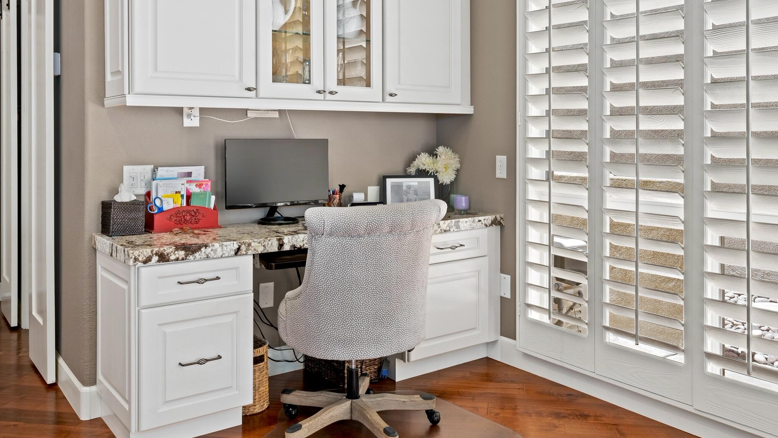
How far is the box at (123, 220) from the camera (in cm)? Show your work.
Edge pixels: (101, 217), (145, 217)
Real size ≈ 19.0 cm
Apparent size = 145 − 101 = 44 px
Focal length ≈ 670 px
Depth = focal length × real size ÷ apparent size = 670 × 19.0 ÷ 44 = 289.3 cm
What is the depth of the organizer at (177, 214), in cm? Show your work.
Edge pixels: (145, 213), (218, 227)
Real size ≈ 33.9 cm
Apparent size = √((218 − 145)² + (227 − 213)²) = 74 px
Depth = focal length × real size ÷ apparent size = 670 × 33.9 ÷ 74 = 306.9 cm
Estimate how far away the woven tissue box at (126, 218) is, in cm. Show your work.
Edge pixels: (101, 217), (145, 217)
Real size ≈ 19.0 cm
Apparent size = 145 − 101 = 44 px
Depth = focal length × real size ÷ apparent size = 670 × 19.0 ÷ 44 = 289.3 cm
